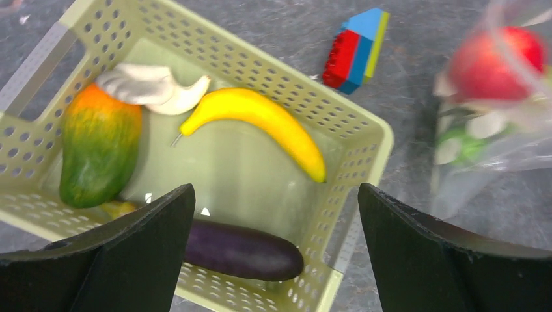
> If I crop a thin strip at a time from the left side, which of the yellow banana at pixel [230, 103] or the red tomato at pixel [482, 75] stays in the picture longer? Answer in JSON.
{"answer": "the red tomato"}
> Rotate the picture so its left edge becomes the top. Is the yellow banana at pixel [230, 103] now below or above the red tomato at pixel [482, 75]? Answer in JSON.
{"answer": "above"}
